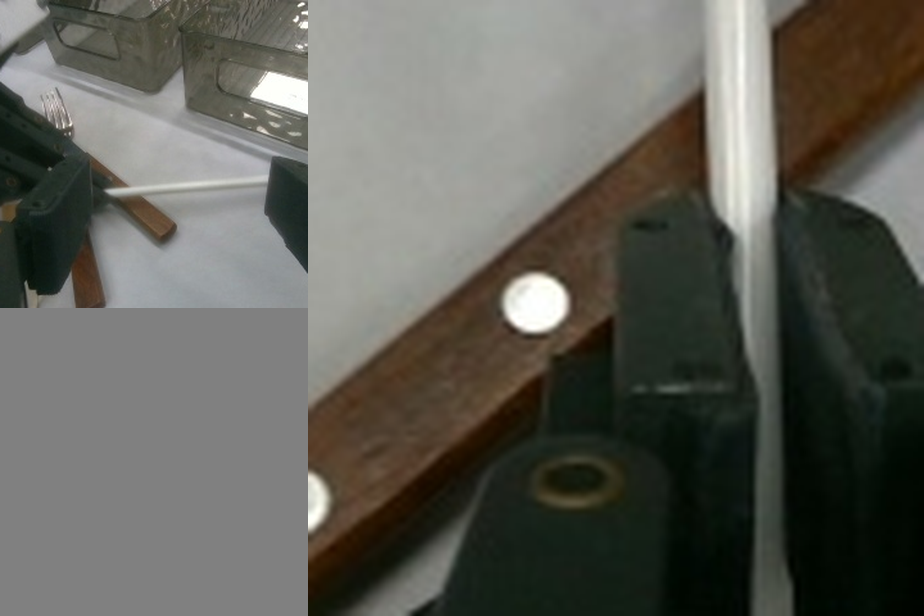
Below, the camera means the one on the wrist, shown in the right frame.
Camera-to-wooden-handled knife at [583, 291] range? (in mm) Answer: Roughly 108 millimetres.
From the viewpoint of this shot, is pixel [905, 302] under 41 millimetres away? Answer: No.
I need to know if pixel [490, 122] is closer than 300 millimetres to the camera. Answer: Yes.
Compared with pixel [539, 90], is pixel [893, 384] farther from the camera? Answer: No.
